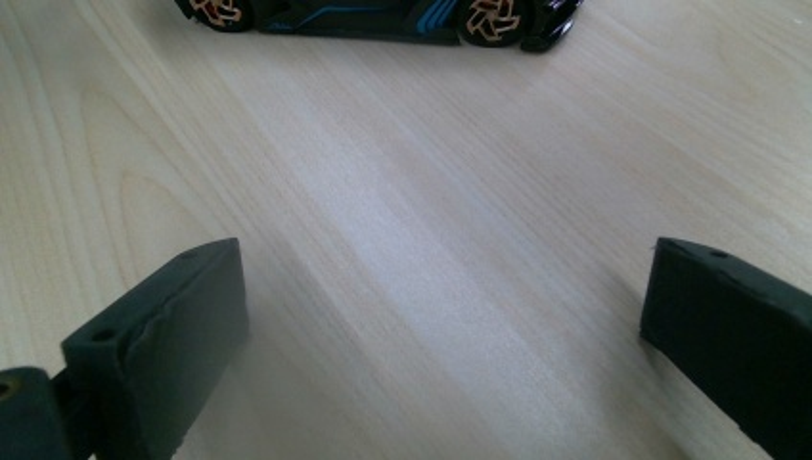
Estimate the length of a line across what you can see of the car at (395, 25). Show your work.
True span ≈ 12.3 cm
Endpoints: (207, 25), (569, 25)
Span in pixels = 569 − 207 = 362 px
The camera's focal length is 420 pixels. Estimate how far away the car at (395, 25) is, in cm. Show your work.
Distance = focal length × true span ÷ span in pixels = 420 × 12.3 ÷ 362 = 14.3 cm
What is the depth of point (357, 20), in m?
0.137
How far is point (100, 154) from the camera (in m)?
0.122
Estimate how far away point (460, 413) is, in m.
0.089
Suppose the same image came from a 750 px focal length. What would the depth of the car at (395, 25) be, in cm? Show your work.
Distance = focal length × true span ÷ span in pixels = 750 × 12.3 ÷ 362 = 25.5 cm
